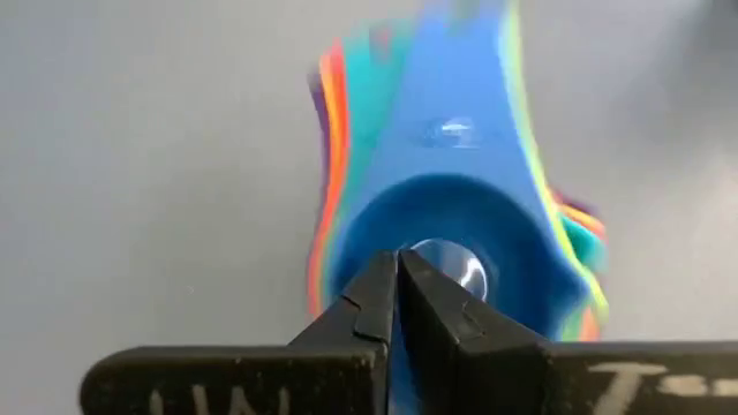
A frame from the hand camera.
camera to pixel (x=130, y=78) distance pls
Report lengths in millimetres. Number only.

177

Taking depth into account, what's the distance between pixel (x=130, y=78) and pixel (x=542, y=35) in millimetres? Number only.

213

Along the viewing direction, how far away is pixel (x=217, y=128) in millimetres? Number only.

169

